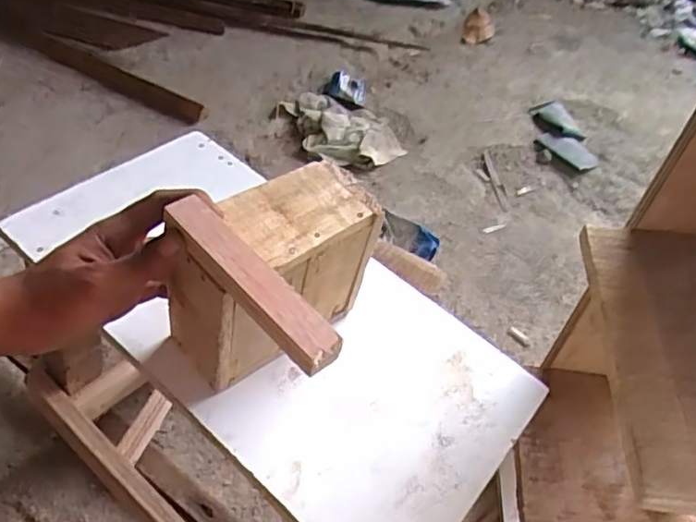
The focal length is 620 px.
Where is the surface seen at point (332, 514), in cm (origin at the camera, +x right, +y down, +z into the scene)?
(-1.0, 16.6, 40.6)

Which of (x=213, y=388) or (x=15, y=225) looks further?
(x=15, y=225)

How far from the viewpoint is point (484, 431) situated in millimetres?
476

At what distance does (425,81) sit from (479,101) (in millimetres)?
120

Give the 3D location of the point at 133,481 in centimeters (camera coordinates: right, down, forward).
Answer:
(-19.7, 20.2, 56.2)

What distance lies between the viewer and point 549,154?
116.7 cm

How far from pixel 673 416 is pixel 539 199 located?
0.78 m

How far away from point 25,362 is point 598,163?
100.6cm

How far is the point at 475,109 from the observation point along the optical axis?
49.62 inches

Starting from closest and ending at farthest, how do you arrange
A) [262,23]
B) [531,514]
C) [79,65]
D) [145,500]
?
[531,514]
[145,500]
[79,65]
[262,23]

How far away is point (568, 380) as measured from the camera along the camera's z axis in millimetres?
585

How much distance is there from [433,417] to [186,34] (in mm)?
1062

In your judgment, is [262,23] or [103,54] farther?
[262,23]

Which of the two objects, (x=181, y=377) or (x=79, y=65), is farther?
(x=79, y=65)

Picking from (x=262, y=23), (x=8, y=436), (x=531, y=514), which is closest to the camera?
(x=531, y=514)

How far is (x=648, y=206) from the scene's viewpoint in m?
0.45

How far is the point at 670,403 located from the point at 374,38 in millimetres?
1135

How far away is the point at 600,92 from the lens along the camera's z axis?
1371mm

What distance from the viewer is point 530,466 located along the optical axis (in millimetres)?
529

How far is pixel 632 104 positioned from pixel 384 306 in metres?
1.07

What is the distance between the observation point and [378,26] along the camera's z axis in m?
1.49

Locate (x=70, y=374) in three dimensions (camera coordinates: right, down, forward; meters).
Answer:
(-0.264, 0.108, 0.583)

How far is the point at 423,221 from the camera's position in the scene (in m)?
1.02
